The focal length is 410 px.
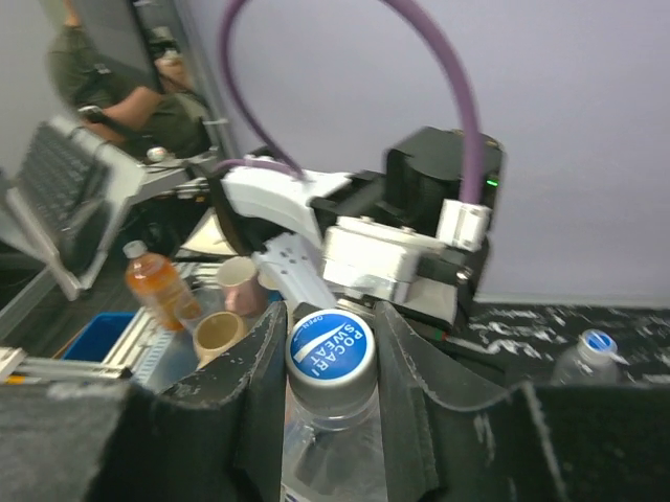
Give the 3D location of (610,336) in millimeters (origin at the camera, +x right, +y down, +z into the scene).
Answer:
(456, 136, 681)

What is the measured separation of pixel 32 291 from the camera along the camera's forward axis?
6.882 feet

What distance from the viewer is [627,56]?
52.9 cm

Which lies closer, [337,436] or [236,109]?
[337,436]

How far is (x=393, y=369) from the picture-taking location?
0.098 m

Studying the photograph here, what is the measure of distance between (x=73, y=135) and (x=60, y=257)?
24.1 centimetres

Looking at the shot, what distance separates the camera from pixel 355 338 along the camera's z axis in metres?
0.125

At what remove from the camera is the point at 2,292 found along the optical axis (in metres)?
2.092

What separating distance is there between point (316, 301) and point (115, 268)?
7.361 ft

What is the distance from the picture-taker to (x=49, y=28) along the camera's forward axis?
2.003 metres

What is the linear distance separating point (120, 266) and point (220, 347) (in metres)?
1.960

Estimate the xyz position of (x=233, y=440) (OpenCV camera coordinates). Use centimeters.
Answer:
(-1.8, 3.2, 6.9)

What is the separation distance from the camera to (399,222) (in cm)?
26.2

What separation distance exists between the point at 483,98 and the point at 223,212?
0.411m

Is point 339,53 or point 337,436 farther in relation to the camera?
point 339,53

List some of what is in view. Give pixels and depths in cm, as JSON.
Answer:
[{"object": "blue-topped cap", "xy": [330, 349], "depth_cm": 12.3}]

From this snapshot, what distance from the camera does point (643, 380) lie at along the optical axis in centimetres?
61.5

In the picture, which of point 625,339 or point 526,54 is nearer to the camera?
point 526,54
